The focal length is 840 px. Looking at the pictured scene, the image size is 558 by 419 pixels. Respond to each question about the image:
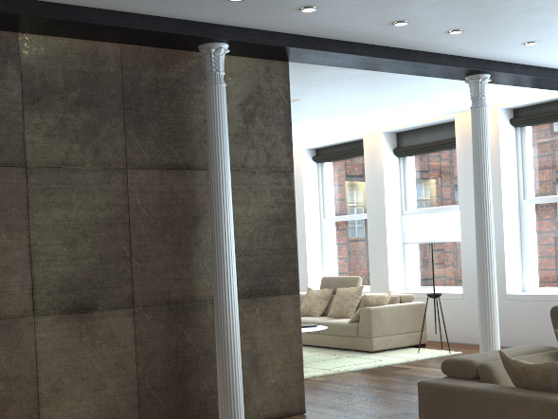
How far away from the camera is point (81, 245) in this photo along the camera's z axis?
5779mm

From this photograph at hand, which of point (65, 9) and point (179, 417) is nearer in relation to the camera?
point (65, 9)

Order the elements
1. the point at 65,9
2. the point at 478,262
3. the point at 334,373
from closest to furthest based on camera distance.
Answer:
the point at 65,9, the point at 478,262, the point at 334,373

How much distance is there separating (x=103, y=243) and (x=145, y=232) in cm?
34

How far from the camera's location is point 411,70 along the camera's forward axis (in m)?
7.63

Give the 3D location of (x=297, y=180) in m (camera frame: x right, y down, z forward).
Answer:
(0.31, -0.47, 13.93)

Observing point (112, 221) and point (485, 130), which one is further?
point (485, 130)

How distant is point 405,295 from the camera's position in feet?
36.6

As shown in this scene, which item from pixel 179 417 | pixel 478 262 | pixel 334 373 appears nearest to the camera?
pixel 179 417

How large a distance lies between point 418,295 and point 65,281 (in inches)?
278

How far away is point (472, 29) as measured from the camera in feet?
22.1

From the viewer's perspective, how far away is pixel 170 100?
630 cm

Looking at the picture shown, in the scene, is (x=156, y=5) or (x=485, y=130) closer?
(x=156, y=5)

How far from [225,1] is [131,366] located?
261 cm

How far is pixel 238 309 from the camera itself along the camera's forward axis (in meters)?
6.54

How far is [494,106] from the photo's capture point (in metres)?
10.8

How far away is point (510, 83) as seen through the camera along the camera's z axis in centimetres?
858

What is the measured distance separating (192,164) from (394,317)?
5117 mm

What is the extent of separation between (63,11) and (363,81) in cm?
387

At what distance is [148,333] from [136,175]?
1.15 m

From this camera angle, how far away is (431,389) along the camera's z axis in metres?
4.66

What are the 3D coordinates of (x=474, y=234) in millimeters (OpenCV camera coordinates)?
(2519, 332, 11056)

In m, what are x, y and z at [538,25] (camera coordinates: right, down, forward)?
(1.99, -1.41, 6.73)
